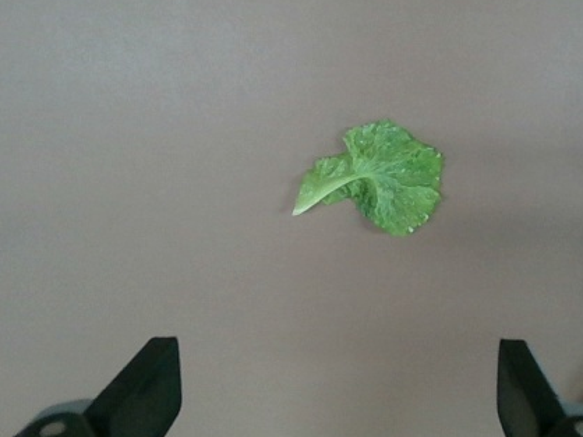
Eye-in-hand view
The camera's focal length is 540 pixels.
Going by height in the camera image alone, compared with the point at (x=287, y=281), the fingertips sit lower.
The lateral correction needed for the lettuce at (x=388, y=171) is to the right.
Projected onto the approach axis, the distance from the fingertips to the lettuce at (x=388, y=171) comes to 43.9 cm.
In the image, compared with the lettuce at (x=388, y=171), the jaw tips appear lower.
